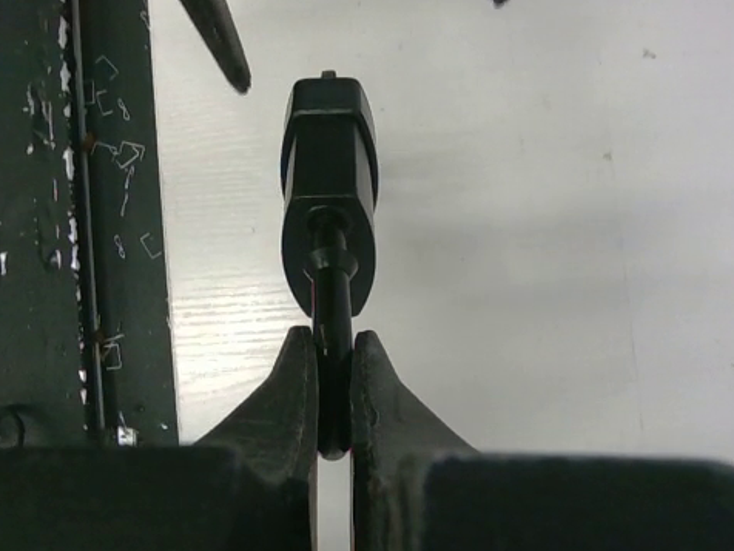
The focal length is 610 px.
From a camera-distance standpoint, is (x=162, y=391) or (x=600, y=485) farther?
(x=162, y=391)

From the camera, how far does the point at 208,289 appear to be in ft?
1.01

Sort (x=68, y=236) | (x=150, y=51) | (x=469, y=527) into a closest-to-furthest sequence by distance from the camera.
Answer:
(x=469, y=527)
(x=68, y=236)
(x=150, y=51)

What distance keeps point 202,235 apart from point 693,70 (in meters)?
0.28

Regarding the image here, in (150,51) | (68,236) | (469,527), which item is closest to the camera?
(469,527)

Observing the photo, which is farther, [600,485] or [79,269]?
[79,269]

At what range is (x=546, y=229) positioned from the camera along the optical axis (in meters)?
0.32

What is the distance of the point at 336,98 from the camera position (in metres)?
0.17

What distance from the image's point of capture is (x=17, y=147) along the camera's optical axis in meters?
0.30

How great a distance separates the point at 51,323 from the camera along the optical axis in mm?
300

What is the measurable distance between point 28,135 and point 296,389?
0.910ft

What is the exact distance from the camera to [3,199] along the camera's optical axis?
0.990ft

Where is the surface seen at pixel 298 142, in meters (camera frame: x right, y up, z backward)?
(-0.018, 0.035, -0.158)

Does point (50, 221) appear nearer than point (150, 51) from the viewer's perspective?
Yes

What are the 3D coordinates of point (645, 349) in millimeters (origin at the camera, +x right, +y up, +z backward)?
(146, -39, -322)

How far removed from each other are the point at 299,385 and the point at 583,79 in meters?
0.29

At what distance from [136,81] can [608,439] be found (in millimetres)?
317

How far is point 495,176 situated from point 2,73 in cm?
26.5

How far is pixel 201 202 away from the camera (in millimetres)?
311

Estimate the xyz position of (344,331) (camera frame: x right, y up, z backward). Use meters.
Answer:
(-0.005, -0.012, -0.134)

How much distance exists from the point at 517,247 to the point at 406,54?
0.387 ft

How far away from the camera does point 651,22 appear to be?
33.1 cm

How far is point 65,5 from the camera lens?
12.27 inches
